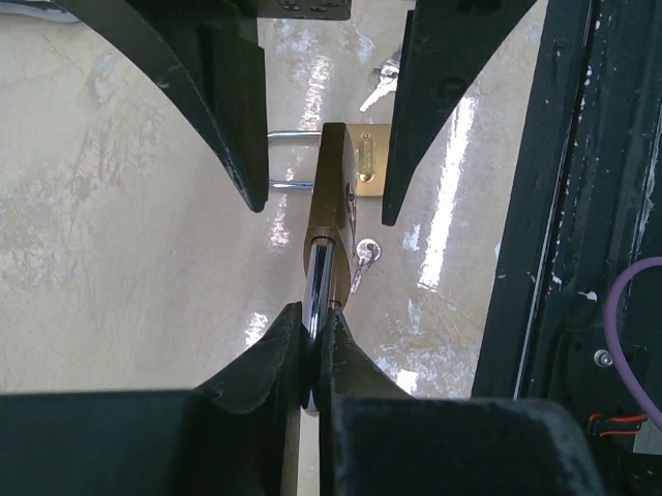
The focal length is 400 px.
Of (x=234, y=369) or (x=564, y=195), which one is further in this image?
(x=564, y=195)

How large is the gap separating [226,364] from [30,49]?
0.986ft

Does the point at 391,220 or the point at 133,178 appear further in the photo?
the point at 133,178

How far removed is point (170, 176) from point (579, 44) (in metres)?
0.352

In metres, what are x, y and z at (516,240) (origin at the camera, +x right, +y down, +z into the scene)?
(0.143, -0.009, 0.320)

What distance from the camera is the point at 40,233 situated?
316mm

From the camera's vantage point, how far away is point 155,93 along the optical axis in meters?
0.323

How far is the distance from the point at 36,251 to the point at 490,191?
36.3cm

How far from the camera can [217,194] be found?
319 millimetres

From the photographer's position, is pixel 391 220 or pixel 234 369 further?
pixel 391 220

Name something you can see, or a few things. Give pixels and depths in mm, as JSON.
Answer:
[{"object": "chrome shackle", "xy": [317, 277], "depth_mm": 129}]

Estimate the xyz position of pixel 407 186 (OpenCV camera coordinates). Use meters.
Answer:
(0.026, -0.024, 0.149)

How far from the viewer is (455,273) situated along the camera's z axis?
31.6 centimetres

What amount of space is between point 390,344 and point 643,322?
0.640 ft

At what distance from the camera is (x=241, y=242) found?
31.6cm

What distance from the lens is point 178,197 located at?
0.318 metres

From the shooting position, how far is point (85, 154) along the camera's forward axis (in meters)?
0.320

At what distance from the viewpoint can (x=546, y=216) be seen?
0.321m
